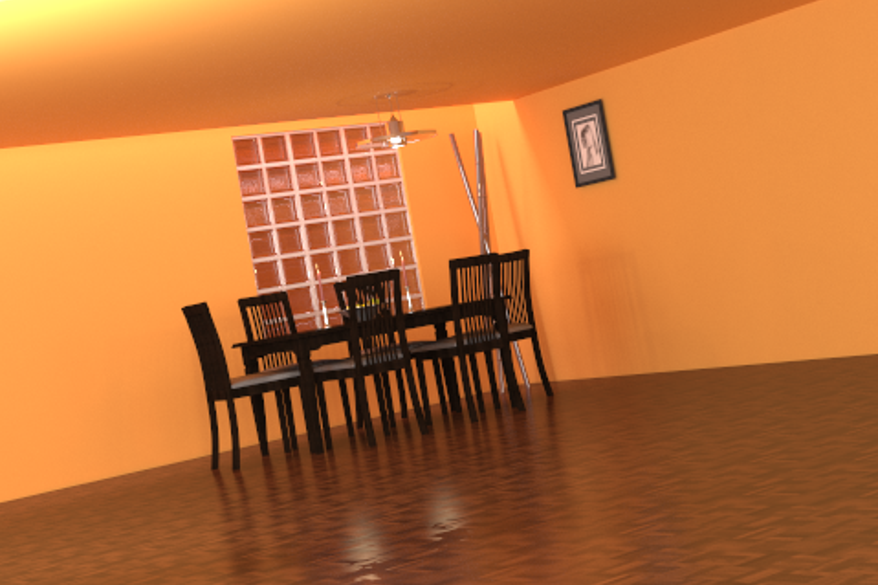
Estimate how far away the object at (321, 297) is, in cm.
804.7
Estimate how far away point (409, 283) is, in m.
8.423
